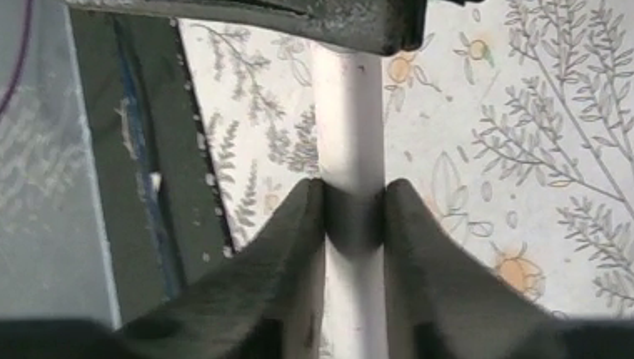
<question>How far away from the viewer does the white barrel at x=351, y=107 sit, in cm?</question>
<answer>13.2 cm</answer>
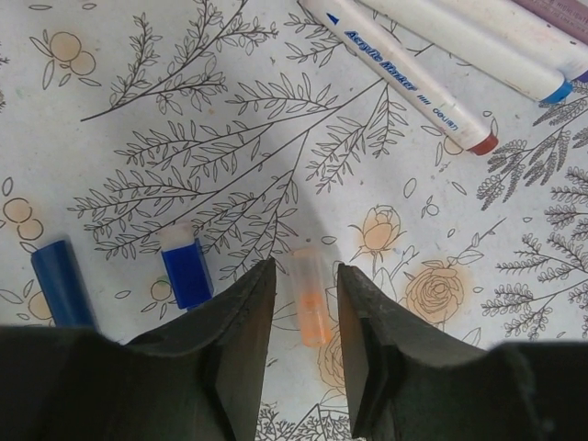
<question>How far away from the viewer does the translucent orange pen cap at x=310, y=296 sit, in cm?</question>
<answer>16.4 cm</answer>
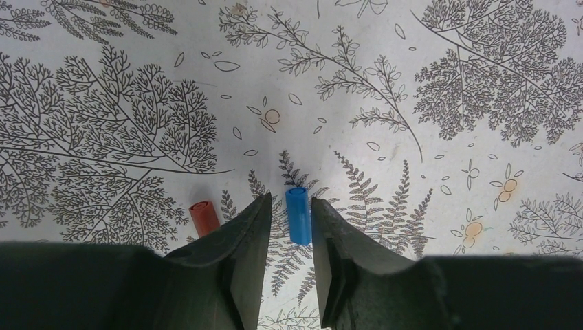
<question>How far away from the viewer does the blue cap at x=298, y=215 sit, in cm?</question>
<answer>16.1 cm</answer>
